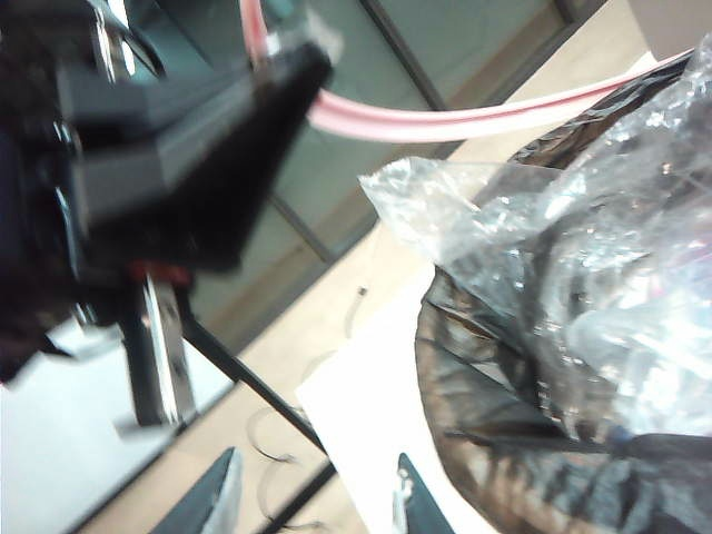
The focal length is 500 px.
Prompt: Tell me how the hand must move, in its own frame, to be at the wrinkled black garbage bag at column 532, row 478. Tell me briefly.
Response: 5.7 cm right, 4.7 cm down and 3.1 cm forward, relative to the hand.

